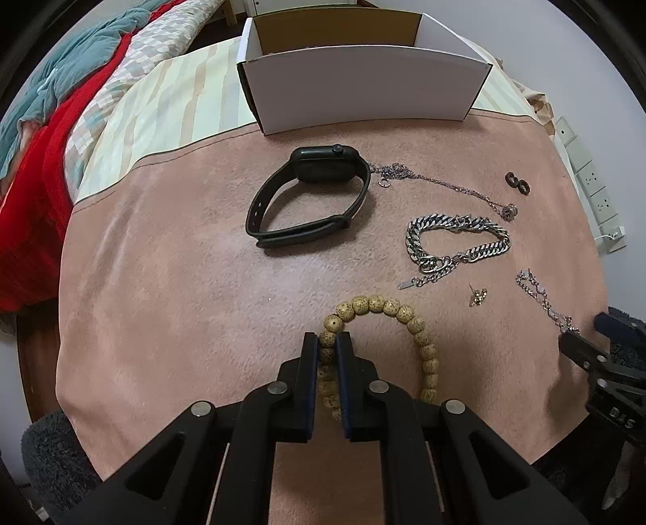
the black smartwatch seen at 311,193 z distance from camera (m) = 0.15
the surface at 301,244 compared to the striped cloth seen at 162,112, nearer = surface at 301,244
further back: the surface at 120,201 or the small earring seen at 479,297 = surface at 120,201
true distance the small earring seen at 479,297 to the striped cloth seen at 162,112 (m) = 0.34
